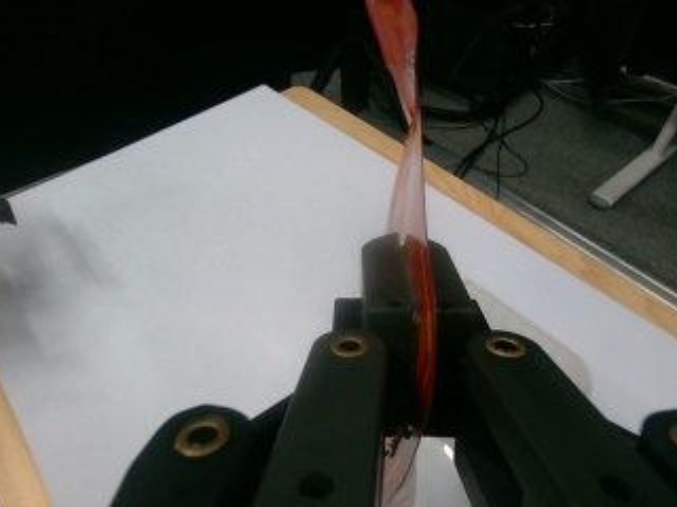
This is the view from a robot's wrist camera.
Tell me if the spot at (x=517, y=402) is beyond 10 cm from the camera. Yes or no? no
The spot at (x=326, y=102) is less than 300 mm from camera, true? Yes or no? no
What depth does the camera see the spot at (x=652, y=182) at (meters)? ~1.524 m
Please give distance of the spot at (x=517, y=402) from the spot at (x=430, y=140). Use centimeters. ~176.5 cm
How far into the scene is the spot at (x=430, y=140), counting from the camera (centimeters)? ~173.6 cm
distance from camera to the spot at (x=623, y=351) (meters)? ~0.429 m
